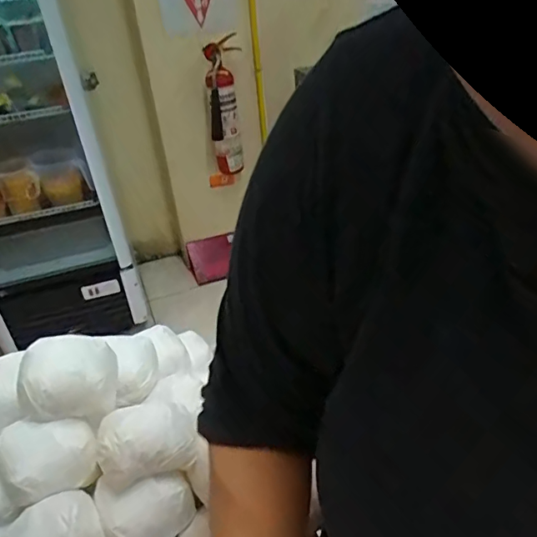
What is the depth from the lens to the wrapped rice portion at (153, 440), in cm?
45.7
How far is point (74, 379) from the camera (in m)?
0.445
